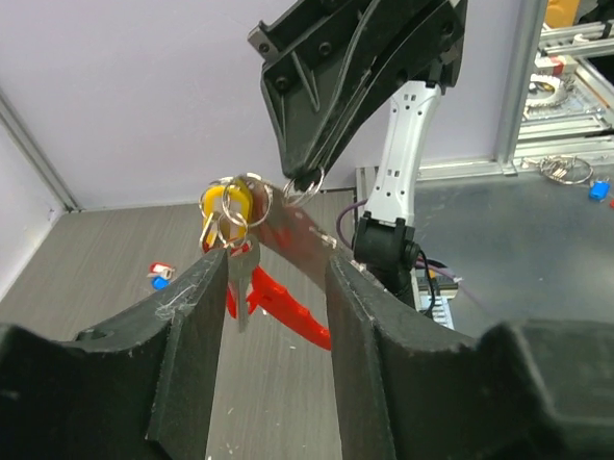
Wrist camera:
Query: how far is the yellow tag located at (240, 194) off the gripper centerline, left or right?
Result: left: 0.016 m
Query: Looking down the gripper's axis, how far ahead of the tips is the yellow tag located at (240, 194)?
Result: 0.038 m
